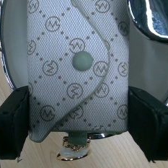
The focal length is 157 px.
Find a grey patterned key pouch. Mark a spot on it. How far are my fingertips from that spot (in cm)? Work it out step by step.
Where the fingertips would meet: at (76, 95), depth ≈ 11.2 cm
Grey patterned key pouch: at (77, 68), depth ≈ 8.2 cm
Ahead = object depth − fingertip depth = 8.2 − 11.2 = -3.0 cm
Right of the fingertips ≈ -0.2 cm
Down from the fingertips ≈ -1.6 cm
Total distance = √(ahead² + right² + down²) = √((-3.0)² + (-0.2)² + (-1.6)²) = 3.4 cm
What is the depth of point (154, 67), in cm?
10.0
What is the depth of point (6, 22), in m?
0.113
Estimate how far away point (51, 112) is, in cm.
8.6
